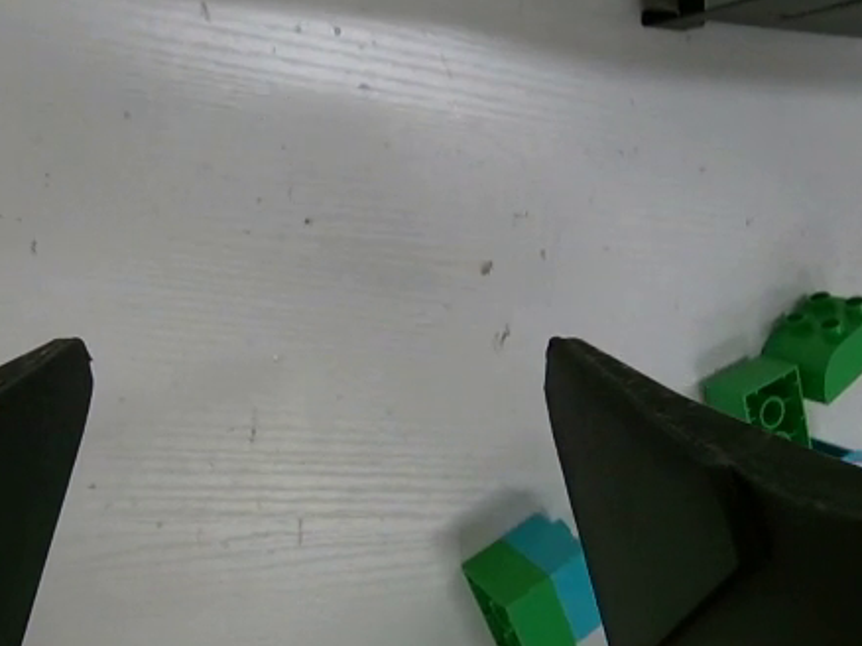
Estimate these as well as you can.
1. To open up the sideways distance to the green lego at [518, 599], should the arm shift right or left as seen by the wrist camera?
left
2. Name the side of the green plastic brick at [833, 337] where the green lego at [518, 599] isn't, right or left.
right
3. If a plan requires the green plastic brick at [833, 337] to be left of the gripper in the camera view, is that requirement met?
no
